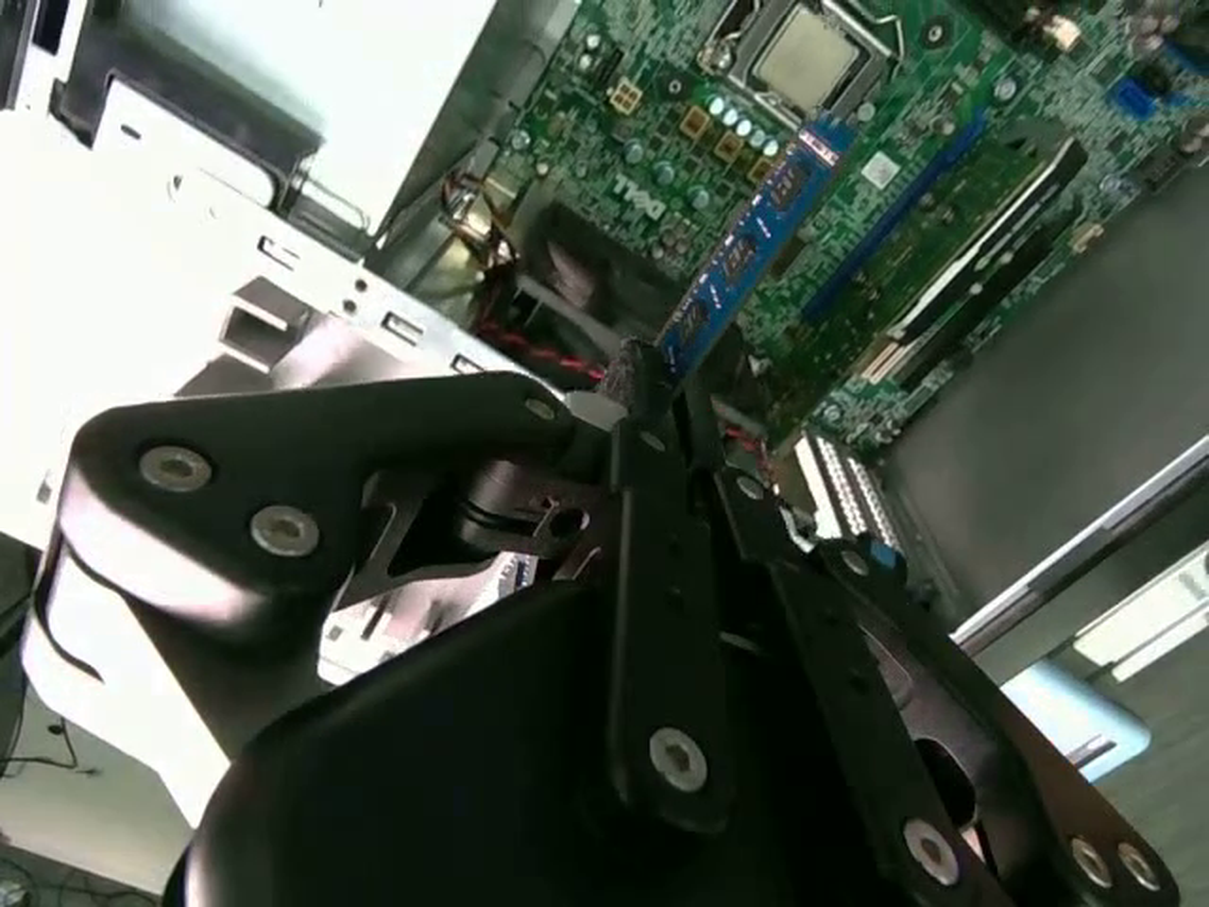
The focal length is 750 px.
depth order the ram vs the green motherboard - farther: the green motherboard
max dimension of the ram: 5.6 centimetres
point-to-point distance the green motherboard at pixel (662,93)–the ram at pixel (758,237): 20.1 centimetres
